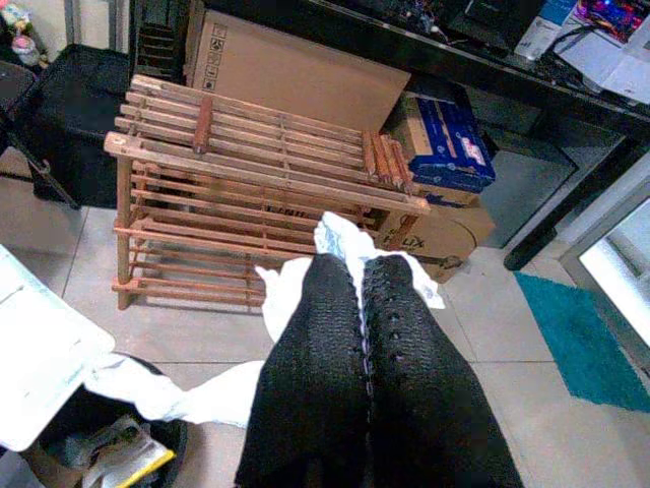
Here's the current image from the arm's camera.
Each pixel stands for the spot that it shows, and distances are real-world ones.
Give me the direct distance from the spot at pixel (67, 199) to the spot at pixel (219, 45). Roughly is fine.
Around 55cm.

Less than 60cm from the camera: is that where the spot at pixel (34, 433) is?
Yes.

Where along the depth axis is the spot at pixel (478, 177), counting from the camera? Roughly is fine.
Around 110cm.

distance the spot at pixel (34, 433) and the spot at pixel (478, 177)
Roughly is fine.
Around 105cm.

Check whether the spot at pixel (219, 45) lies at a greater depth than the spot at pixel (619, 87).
No.

